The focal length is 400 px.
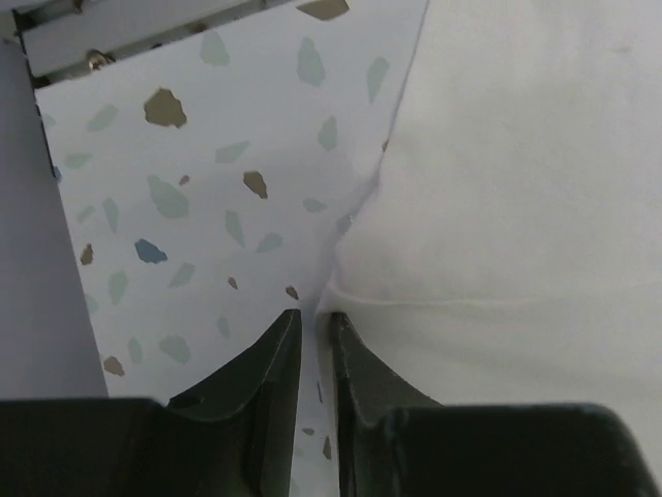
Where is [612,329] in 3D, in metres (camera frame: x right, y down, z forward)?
(0.091, 0.026, 0.131)

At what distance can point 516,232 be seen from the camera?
135 millimetres

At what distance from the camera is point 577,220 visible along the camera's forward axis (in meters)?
0.13

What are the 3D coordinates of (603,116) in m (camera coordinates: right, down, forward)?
(0.083, -0.042, 0.125)

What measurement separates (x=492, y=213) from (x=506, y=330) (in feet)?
0.13

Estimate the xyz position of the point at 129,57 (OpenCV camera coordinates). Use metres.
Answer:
(-0.092, -0.086, 0.176)

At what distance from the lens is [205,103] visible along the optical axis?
6.13 inches

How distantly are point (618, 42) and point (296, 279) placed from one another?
0.13 m

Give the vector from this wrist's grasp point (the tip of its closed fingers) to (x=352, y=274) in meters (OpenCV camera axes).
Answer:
(0.013, -0.016, 0.001)

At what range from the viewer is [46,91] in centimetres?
17.2

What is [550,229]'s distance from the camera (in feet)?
0.43

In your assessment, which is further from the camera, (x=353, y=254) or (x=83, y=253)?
(x=83, y=253)

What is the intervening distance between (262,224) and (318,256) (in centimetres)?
2.5

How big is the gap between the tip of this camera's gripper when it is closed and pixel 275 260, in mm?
28

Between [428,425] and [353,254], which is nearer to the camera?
[428,425]

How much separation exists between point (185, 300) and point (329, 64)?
109mm

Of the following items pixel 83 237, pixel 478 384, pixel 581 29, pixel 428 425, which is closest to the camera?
pixel 428 425

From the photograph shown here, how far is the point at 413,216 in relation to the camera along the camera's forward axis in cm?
14.1

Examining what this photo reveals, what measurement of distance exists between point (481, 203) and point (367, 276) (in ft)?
0.15

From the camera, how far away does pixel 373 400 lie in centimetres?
7.3

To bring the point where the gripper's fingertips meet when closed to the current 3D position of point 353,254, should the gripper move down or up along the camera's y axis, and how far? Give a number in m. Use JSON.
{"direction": "up", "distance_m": 0.024}

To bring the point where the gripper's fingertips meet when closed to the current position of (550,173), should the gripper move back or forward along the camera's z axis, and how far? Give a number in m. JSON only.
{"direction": "back", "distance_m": 0.018}

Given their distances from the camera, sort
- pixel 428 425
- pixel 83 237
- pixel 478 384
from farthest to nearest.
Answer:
1. pixel 83 237
2. pixel 478 384
3. pixel 428 425

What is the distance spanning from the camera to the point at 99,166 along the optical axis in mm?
171

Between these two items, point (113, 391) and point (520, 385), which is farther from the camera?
point (113, 391)

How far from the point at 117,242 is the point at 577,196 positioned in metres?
0.18

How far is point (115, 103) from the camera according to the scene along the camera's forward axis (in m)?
0.17
